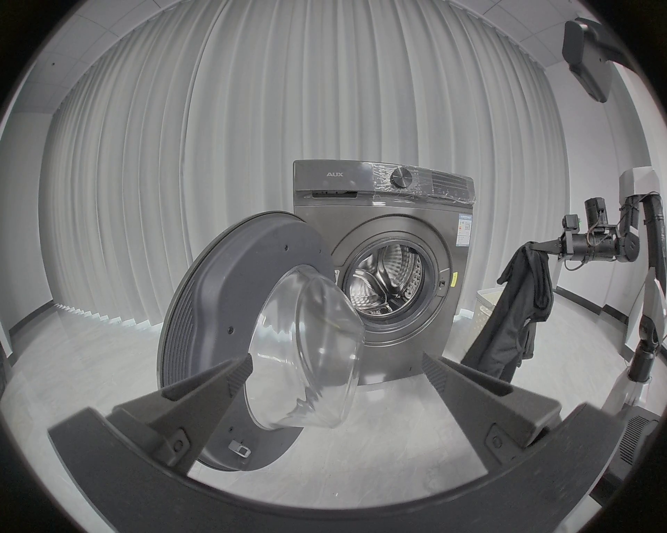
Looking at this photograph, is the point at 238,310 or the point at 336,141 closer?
the point at 238,310

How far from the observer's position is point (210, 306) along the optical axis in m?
0.140

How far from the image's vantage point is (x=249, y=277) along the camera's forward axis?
180 millimetres

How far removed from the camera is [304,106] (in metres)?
0.722

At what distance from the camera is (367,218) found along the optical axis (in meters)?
0.494

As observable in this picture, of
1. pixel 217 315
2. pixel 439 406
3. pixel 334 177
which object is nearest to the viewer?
pixel 217 315

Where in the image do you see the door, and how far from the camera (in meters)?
[229,306], 0.154 meters

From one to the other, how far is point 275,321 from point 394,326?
0.521 meters

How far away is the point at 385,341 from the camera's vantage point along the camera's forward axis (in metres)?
0.628

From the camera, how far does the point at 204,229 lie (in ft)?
2.656

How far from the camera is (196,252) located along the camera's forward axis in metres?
0.839

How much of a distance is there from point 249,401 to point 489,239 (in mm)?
1490

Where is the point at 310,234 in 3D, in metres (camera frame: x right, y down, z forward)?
(-0.041, -0.057, 0.315)

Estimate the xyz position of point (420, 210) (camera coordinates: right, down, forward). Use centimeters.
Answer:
(26.4, -16.9, 49.7)

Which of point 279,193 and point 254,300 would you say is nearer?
point 254,300

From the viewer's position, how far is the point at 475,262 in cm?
106.5

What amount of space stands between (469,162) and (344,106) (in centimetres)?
82.6

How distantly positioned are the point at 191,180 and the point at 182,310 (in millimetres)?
981
